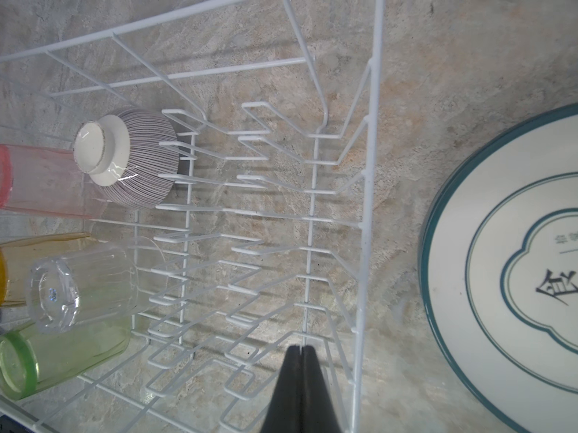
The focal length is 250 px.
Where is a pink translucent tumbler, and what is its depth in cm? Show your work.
Location: (26, 179)
Edges: (37, 213), (42, 147)
Apparent span = √((42 - 37)² + (213 - 147)²) = 66 px
Actual span ≈ 7.0 cm
Depth = focal length × actual span / apparent span = 250 × 7.0 / 66 = 26.5 cm
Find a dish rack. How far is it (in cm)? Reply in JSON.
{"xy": [207, 349], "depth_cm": 29.9}
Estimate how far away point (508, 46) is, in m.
0.20
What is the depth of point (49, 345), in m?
0.24
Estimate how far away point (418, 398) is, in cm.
21.9
